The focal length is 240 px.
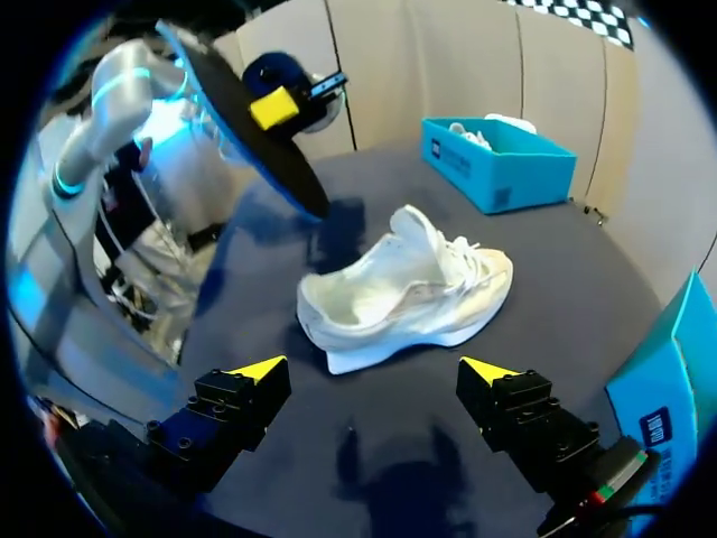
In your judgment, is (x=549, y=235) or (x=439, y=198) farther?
(x=439, y=198)

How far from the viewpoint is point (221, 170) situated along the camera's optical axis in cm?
162.6

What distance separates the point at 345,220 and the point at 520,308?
382 mm

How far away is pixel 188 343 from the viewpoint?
0.32 meters

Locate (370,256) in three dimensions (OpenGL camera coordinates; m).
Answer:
(-0.005, 0.022, -0.268)

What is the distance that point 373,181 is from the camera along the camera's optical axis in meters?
0.62

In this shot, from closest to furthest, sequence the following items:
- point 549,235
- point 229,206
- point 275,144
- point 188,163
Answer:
point 275,144
point 549,235
point 188,163
point 229,206

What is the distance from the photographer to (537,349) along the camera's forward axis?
251 mm

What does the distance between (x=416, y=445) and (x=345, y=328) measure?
0.15 m

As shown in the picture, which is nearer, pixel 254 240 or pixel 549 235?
pixel 549 235

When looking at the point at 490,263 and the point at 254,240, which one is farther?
the point at 254,240

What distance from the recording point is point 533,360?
24.3 cm

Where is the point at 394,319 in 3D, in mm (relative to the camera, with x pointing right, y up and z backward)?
(19, -42, -221)

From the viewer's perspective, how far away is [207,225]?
6.535 ft

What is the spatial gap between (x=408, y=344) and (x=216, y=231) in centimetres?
249.7

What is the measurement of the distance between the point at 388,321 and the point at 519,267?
27.3 cm

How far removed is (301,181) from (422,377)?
9.51 inches

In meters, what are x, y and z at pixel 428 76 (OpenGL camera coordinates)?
(0.401, 1.475, -1.253)

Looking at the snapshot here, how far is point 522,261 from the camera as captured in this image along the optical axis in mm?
356

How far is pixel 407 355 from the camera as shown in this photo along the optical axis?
28.1cm

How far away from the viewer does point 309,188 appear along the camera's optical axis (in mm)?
151

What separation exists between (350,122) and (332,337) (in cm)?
162.7

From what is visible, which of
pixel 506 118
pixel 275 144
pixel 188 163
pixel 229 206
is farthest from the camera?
pixel 229 206
